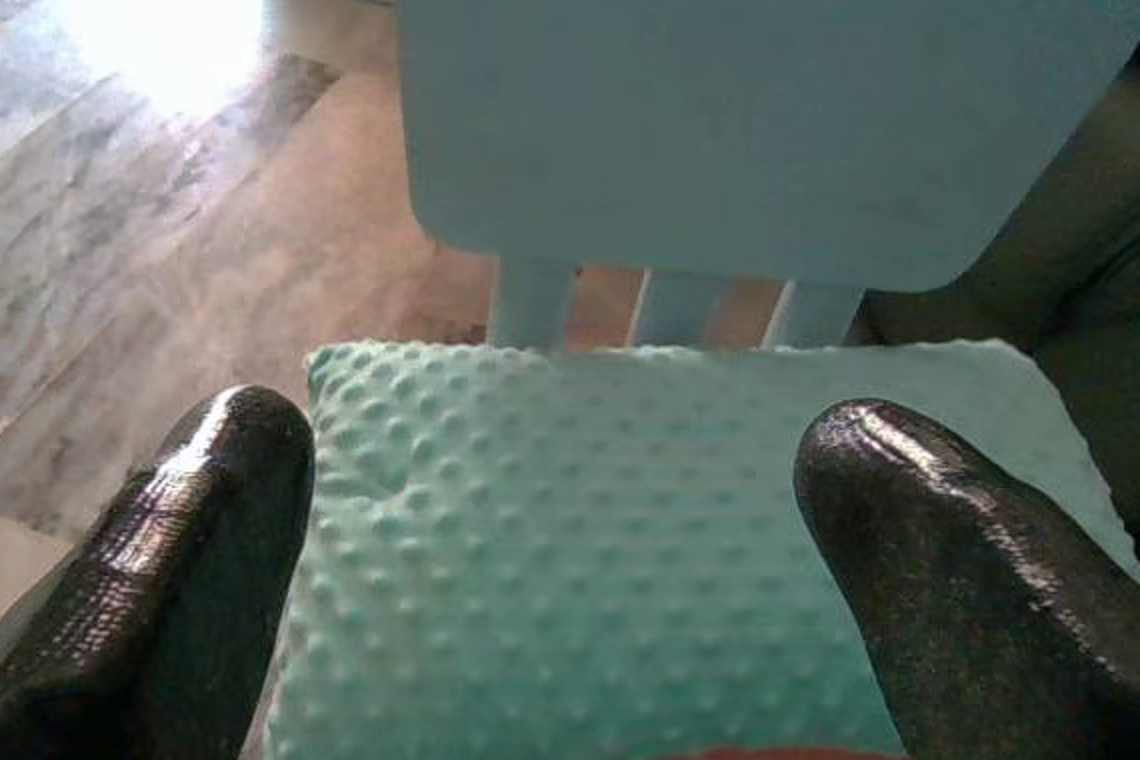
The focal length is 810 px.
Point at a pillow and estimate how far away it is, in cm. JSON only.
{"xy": [603, 565], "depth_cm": 37.1}
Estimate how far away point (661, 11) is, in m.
0.393
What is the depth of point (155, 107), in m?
1.273
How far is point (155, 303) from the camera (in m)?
1.036
